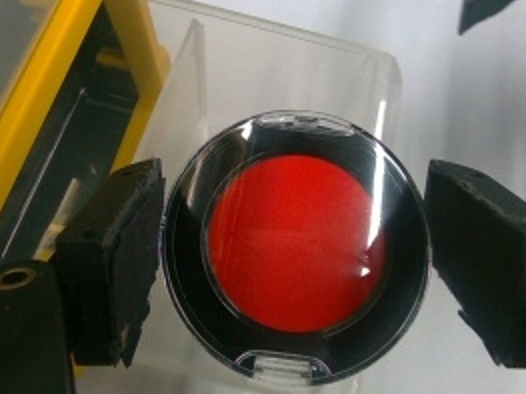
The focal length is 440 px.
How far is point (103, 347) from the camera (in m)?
0.066
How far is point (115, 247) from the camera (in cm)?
6.8
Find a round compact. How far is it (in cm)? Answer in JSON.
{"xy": [295, 241], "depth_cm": 8.6}
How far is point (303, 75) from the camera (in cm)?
17.9
